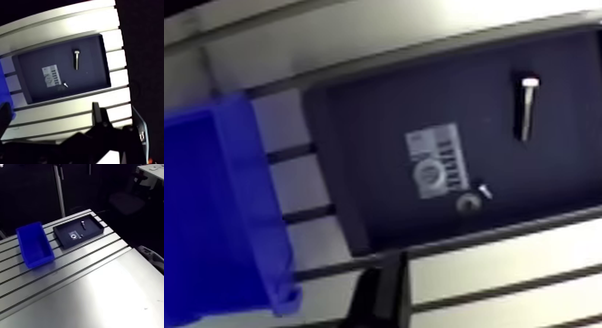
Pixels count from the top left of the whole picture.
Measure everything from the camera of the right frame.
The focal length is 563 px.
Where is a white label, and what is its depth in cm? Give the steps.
Position in the image: (436, 150)
Edge pixels: (430, 127), (444, 193)
Apparent size = √((444 - 430)² + (193 - 127)²) = 67 px
Actual size ≈ 5.0 cm
Distance = focal length × actual size / apparent size = 563 × 5.0 / 67 = 42.0 cm
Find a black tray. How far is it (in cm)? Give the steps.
Position in the image: (578, 165)
Edge pixels: (455, 54), (492, 228)
Apparent size = √((492 - 455)² + (228 - 54)²) = 178 px
Actual size ≈ 12.9 cm
Distance = focal length × actual size / apparent size = 563 × 12.9 / 178 = 40.8 cm
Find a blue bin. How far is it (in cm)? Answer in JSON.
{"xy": [191, 229], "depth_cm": 41.5}
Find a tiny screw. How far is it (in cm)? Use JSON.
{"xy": [483, 190], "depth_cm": 40.2}
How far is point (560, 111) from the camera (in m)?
0.387
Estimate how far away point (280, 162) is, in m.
0.402
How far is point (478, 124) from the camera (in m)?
0.389
